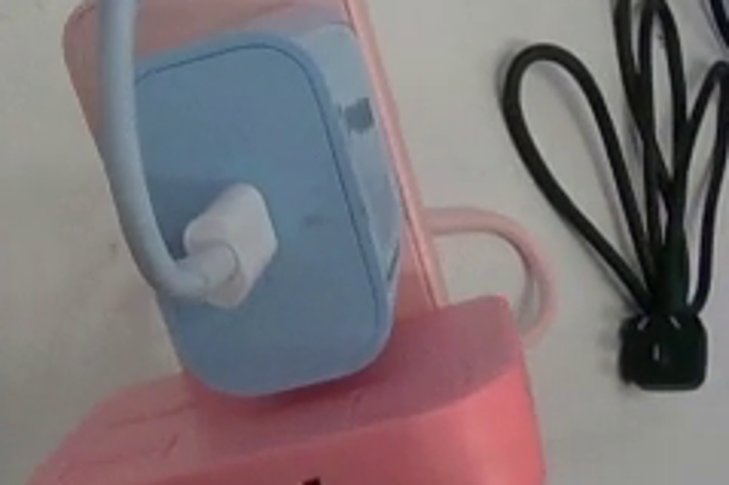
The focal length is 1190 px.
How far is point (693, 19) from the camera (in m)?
0.64
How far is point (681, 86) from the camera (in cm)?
61.1
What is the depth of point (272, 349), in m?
0.14
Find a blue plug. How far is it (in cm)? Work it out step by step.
Location: (260, 102)
Edges: (252, 24), (298, 387)
Size in the image = √((298 − 252)² + (387 − 24)²) = 366 px
Physical size ≈ 4.3 cm
Depth = focal length × physical size ÷ size in the image = 1190 × 4.3 ÷ 366 = 14.0 cm
